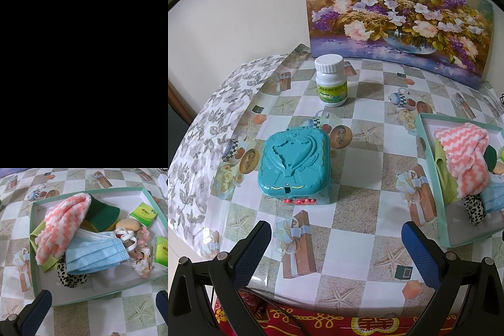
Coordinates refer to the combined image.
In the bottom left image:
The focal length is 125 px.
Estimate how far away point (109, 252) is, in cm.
17.0
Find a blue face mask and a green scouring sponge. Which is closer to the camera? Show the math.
Blue face mask: at (96, 255), depth ≈ 16.6 cm
Green scouring sponge: at (102, 214), depth ≈ 23.7 cm
Depths: 16.6 < 23.7
Closer to the camera: blue face mask
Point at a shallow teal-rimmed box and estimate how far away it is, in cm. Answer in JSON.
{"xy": [160, 220], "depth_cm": 27.2}
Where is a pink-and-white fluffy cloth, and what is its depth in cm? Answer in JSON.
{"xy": [61, 224], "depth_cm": 17.6}
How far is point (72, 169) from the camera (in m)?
0.348
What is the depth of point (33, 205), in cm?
23.8
